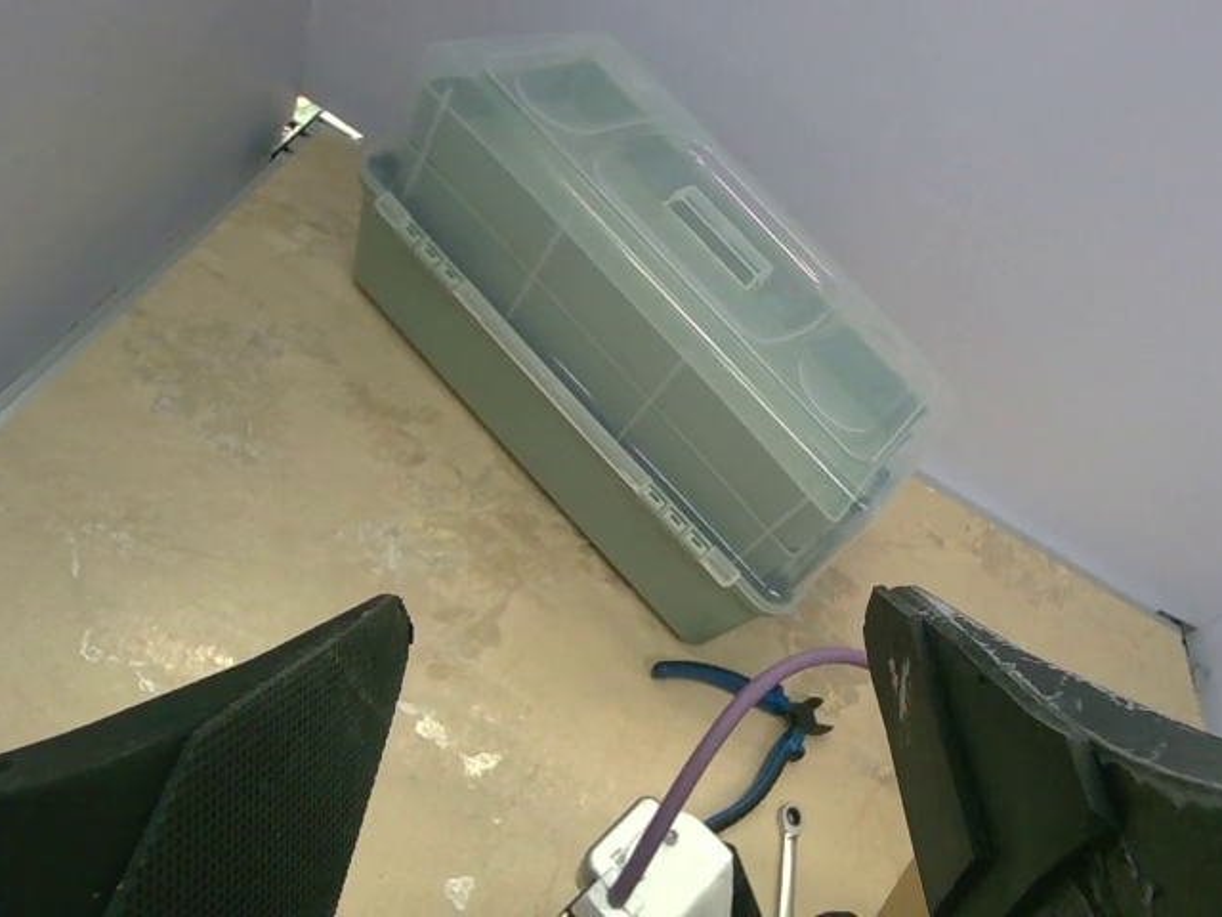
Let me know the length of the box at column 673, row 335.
15.0 inches

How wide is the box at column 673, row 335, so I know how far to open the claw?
10.2 inches

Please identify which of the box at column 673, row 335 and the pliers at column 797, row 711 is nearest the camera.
the box

